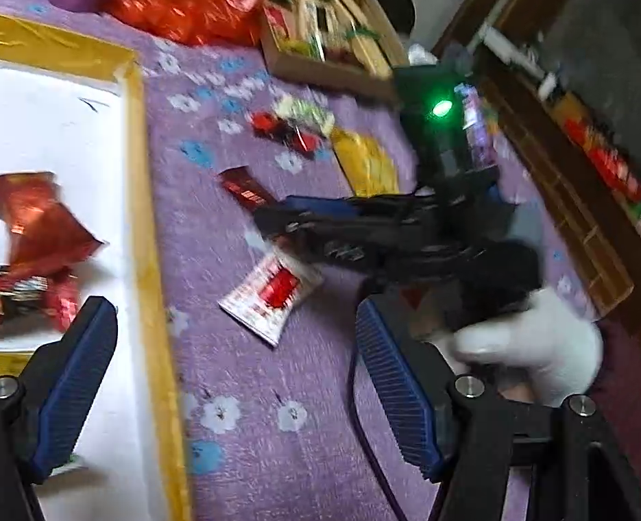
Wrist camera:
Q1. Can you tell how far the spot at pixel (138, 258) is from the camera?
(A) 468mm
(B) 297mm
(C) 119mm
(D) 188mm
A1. D

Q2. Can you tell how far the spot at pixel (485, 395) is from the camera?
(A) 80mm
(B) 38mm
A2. A

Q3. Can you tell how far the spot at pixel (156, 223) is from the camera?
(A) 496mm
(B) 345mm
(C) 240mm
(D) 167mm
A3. C

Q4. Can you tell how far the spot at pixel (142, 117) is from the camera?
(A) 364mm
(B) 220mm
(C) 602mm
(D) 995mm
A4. B

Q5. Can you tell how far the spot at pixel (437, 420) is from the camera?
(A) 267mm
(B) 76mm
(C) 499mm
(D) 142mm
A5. B

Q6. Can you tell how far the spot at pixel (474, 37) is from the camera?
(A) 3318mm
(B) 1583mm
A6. B

